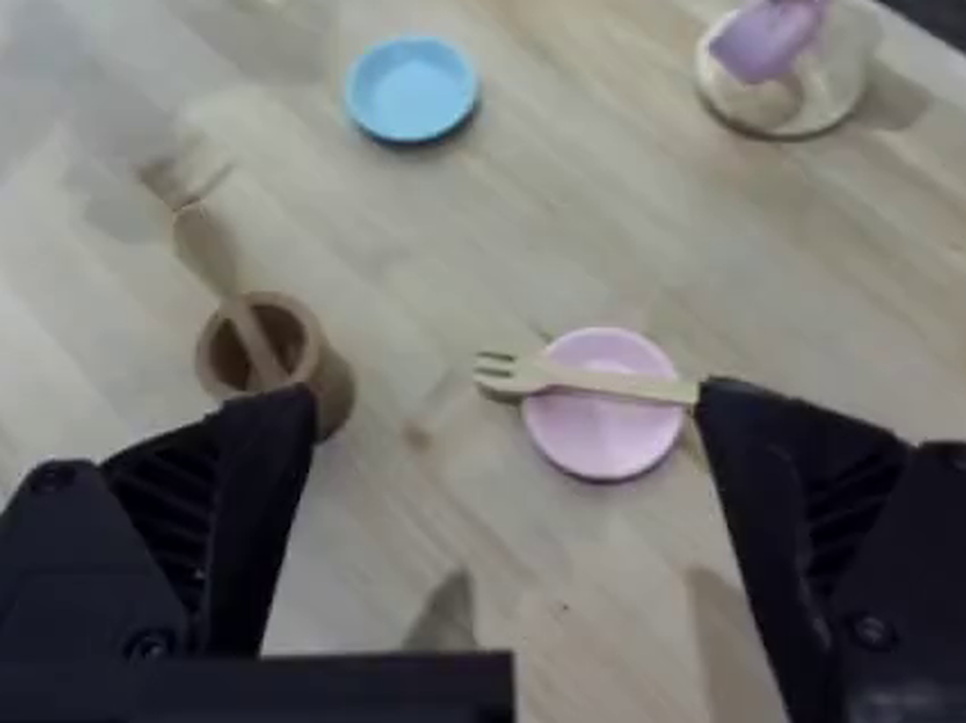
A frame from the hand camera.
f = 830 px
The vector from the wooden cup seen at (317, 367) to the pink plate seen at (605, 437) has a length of 0.144 metres.
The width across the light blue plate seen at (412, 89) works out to 0.079 metres.
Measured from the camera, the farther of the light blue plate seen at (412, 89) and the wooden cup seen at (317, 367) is the light blue plate.
